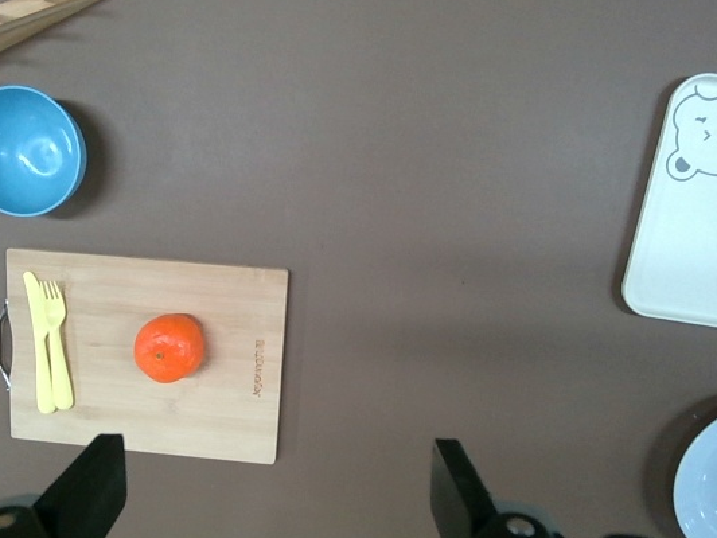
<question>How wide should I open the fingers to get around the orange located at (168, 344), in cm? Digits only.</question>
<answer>7.8</answer>
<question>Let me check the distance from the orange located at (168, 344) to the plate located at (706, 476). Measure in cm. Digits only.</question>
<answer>63.8</answer>
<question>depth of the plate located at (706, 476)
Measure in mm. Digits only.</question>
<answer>606</answer>
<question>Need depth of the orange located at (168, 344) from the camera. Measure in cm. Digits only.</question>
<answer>55.4</answer>
